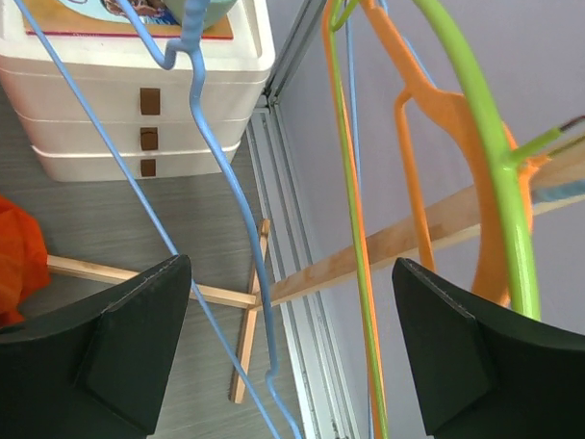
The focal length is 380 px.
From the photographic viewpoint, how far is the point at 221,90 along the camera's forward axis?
428mm

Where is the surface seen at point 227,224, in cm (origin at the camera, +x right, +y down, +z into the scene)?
(-10.4, 0.8, 60.3)

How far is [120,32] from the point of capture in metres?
0.373

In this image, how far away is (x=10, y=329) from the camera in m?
0.073

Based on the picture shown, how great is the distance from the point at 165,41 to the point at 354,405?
57.6cm

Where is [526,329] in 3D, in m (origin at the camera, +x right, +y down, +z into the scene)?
(0.047, 0.022, 0.075)

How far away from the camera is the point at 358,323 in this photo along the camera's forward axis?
0.579 m

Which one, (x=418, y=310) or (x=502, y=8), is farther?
(x=502, y=8)

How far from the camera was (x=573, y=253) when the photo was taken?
0.964 feet

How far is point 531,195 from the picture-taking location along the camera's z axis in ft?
0.495

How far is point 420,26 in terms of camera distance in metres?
0.406

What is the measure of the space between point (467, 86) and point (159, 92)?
13.43 inches

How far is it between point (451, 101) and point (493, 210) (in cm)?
5.5

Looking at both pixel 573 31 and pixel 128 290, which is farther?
pixel 573 31

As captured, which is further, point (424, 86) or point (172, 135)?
point (172, 135)

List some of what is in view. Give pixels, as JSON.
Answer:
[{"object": "light-blue wire hanger", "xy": [229, 180]}]

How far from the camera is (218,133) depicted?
1.685 feet

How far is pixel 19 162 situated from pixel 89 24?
265mm
